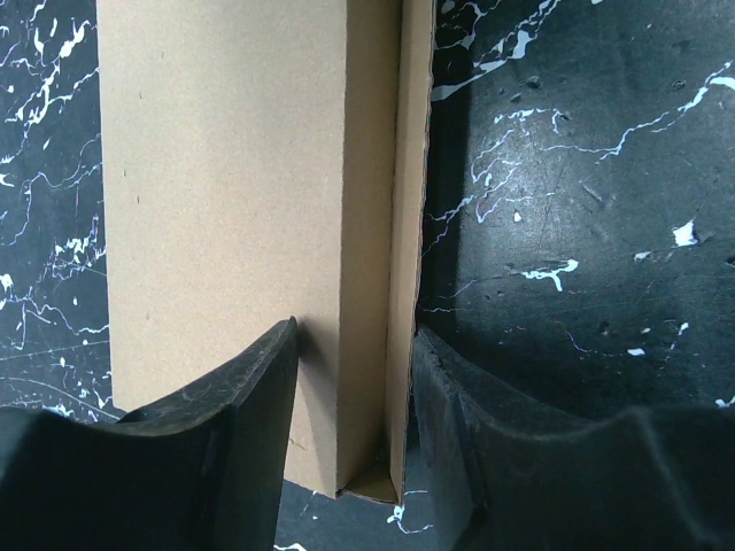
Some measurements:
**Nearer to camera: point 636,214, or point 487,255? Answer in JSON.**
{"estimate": "point 636,214"}

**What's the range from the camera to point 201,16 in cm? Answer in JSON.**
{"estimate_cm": 15.9}

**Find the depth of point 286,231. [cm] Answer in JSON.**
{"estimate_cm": 14.8}

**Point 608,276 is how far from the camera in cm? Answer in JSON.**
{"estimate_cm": 12.7}

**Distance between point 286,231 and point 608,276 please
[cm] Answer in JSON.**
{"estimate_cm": 9.8}

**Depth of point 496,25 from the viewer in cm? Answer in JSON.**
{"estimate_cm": 13.6}

